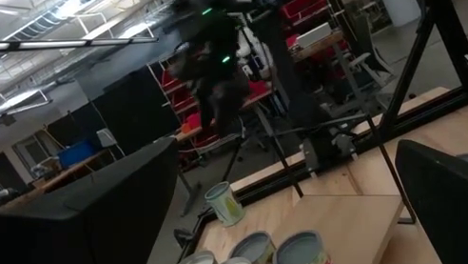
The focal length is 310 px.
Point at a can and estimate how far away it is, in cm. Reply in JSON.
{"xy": [220, 197], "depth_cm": 72.9}
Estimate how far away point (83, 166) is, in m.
3.650
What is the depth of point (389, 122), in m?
0.754
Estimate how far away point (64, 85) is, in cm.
481.6
